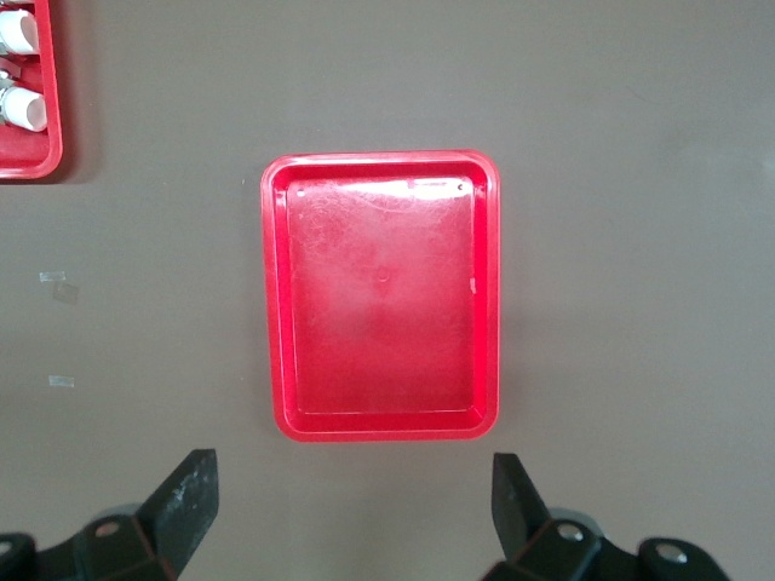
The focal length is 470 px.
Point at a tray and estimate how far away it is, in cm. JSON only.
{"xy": [383, 241], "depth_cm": 56.0}
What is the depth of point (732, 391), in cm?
58.0
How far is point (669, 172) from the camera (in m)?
0.547
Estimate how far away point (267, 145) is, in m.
0.548
